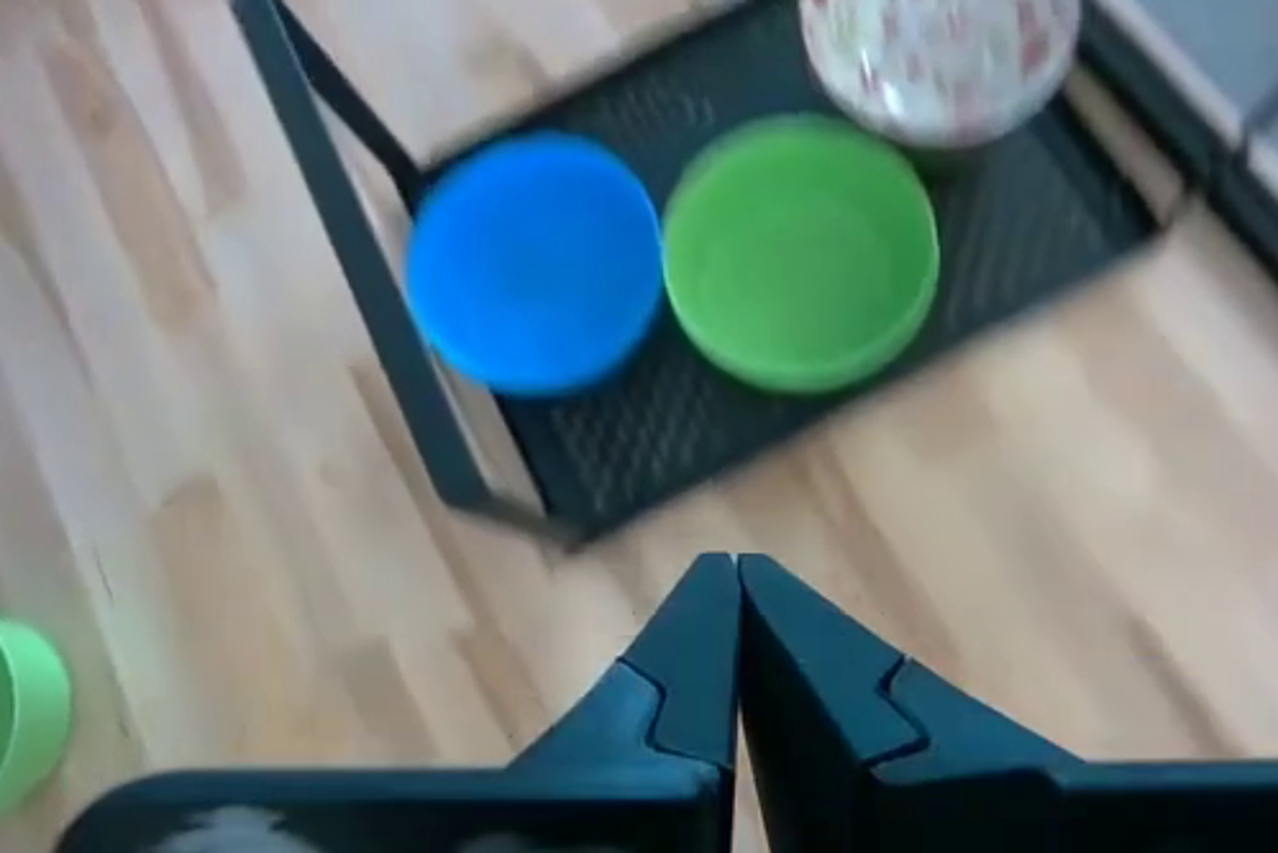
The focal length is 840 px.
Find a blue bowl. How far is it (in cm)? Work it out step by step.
Position in the image: (531, 267)
Edge pixels: (405, 265), (659, 265)
Span in pixels = 659 - 405 = 254 px
True span ≈ 11.7 cm
Distance = focal length * true span / span in pixels = 840 * 11.7 / 254 = 38.7 cm
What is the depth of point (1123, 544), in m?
0.369
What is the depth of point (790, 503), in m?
0.394
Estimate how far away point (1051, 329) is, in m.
0.394
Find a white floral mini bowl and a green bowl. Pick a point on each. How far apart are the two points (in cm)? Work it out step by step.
White floral mini bowl: at (941, 67), depth ≈ 41.5 cm
Green bowl: at (797, 213), depth ≈ 41.4 cm
Difference across the image ≈ 10.4 cm
Depth difference = 41.5 - 41.4 = 0.1 cm
Distance = sqrt(difference across the image^2 + depth difference^2) = sqrt(10.4^2 + 0.1^2) = 10.4 cm
